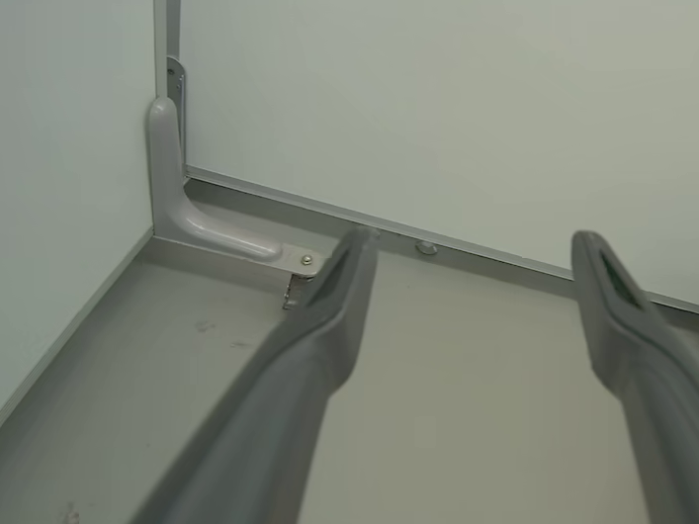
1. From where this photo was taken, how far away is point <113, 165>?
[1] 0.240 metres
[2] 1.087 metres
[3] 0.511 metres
[3]
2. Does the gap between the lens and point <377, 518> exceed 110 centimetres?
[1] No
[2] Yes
[1]
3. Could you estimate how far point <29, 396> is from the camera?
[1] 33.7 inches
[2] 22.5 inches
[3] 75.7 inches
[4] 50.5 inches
[2]
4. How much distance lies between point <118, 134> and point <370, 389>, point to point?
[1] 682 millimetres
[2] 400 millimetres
[2]
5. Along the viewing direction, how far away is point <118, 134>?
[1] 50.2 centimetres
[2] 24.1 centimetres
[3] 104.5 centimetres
[1]
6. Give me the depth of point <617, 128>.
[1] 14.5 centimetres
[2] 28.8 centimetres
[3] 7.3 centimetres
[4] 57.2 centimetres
[4]
